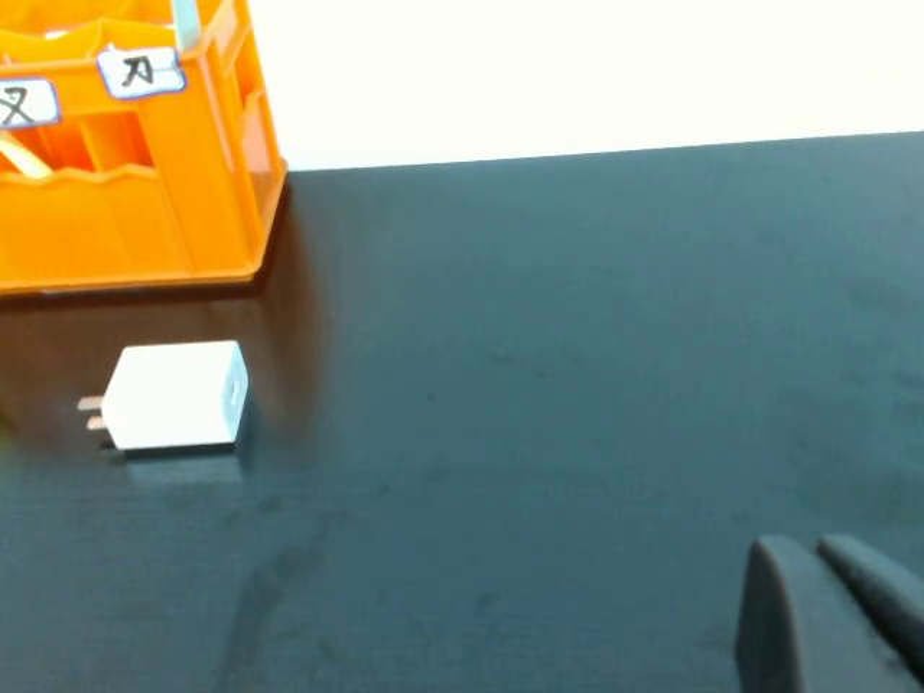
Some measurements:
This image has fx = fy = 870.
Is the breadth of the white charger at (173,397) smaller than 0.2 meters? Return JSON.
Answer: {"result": true}
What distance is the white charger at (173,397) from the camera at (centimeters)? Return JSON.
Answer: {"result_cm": 40.4}
